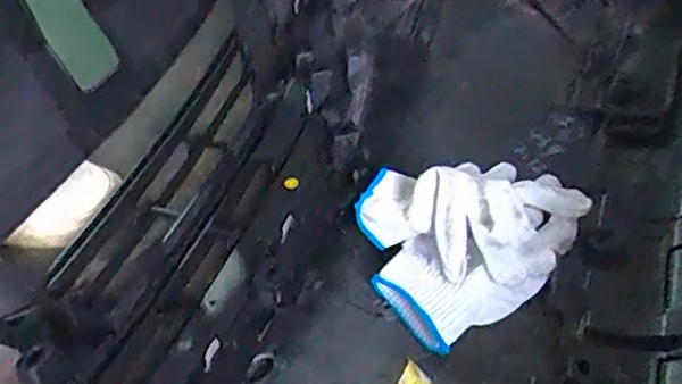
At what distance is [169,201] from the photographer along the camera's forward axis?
1.925 ft

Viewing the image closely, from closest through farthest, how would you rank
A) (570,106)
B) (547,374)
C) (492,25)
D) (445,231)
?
(547,374) → (445,231) → (570,106) → (492,25)

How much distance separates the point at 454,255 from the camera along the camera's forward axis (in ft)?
1.69

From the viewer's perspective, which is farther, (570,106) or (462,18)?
(462,18)

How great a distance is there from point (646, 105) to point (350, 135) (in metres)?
0.27

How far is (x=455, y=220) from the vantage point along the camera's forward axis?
1.685ft

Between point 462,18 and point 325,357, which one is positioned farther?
point 462,18

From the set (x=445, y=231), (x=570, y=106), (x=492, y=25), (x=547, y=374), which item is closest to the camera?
(x=547, y=374)

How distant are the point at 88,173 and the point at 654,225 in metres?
0.50

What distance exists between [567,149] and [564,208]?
5.49 inches

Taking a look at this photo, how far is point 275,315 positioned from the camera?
49.9 cm

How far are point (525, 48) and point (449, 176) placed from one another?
396 millimetres

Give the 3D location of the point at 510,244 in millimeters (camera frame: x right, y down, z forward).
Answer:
(134, 42, 516)

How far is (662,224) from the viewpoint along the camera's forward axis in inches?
21.18

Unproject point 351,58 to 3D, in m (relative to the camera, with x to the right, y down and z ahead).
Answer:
(0.012, -0.146, 0.712)

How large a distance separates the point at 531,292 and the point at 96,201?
39.5 centimetres

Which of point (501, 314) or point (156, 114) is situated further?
point (156, 114)

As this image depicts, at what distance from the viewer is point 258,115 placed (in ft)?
2.27

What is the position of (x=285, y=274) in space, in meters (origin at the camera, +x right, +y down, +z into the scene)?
(-0.044, 0.066, 0.521)

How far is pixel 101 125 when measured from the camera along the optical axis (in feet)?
1.94

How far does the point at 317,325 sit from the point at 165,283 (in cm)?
12.6

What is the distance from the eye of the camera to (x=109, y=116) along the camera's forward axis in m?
0.60

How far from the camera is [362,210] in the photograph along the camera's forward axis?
53.4cm
